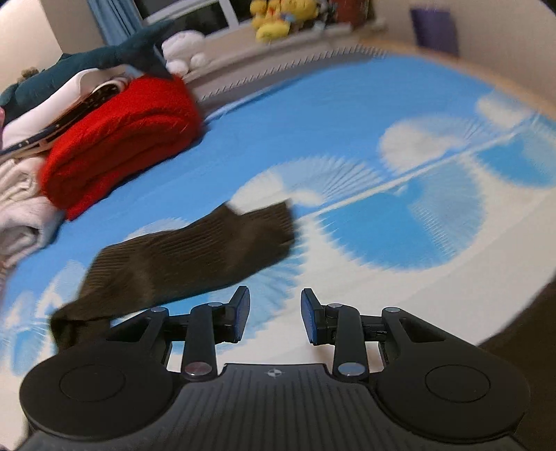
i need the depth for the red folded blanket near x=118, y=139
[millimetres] 575 millimetres
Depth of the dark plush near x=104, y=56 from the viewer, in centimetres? 56.3 centimetres
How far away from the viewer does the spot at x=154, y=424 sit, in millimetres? 37 millimetres
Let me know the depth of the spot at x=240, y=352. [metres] 0.270 metres
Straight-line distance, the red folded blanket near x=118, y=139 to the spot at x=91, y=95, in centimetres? 22.4 centimetres
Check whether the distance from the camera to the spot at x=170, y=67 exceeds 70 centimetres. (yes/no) yes
